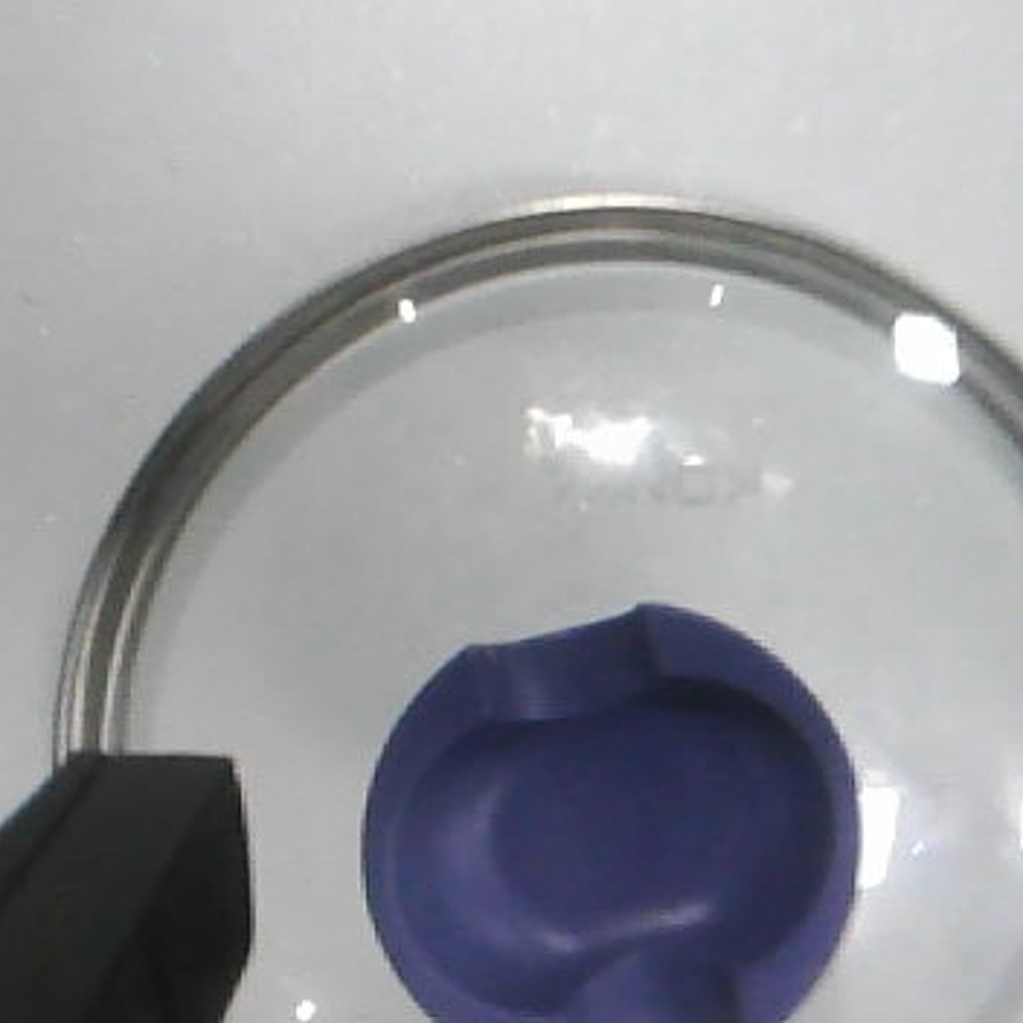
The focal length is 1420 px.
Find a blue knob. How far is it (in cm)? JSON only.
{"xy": [614, 841], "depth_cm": 17.7}
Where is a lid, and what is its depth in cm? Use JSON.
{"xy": [626, 460], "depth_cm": 22.5}
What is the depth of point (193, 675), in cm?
22.6
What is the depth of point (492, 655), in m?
0.169
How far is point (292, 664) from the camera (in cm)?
22.6
